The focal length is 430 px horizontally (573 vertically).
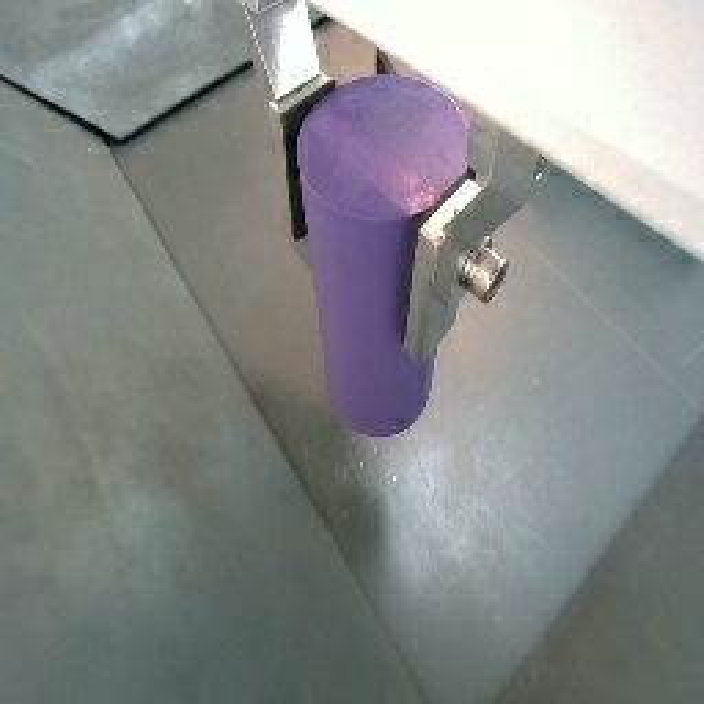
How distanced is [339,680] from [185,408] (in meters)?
0.151

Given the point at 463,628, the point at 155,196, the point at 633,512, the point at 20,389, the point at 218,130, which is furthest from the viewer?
the point at 218,130

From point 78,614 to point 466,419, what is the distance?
245 millimetres

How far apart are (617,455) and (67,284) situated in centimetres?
38.4

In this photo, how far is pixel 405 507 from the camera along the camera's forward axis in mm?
289

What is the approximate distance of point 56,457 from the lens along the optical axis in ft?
0.672

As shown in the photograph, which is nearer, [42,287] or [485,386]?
[42,287]

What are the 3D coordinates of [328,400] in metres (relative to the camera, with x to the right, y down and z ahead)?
(-0.012, 0.027, 0.325)

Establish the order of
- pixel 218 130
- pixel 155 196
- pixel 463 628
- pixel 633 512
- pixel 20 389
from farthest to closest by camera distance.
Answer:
1. pixel 218 130
2. pixel 155 196
3. pixel 633 512
4. pixel 463 628
5. pixel 20 389

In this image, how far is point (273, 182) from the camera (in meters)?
0.420

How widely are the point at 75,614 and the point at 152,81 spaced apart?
42.7 cm

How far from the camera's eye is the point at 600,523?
27.7 cm

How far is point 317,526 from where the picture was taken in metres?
0.273

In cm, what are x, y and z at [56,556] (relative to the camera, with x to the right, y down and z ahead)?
(-12.1, 6.5, 17.8)

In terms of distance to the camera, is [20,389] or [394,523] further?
[394,523]

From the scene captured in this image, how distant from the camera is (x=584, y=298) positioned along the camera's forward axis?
347 millimetres

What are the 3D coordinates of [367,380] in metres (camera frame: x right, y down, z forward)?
(0.009, 0.008, 0.161)

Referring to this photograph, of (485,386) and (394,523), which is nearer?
(394,523)

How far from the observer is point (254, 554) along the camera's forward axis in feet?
0.769

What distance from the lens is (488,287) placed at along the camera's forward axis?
0.108 m

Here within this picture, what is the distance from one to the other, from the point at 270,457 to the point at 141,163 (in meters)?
0.301

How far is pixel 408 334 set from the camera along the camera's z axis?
13.4 cm

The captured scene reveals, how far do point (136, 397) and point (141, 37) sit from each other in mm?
348
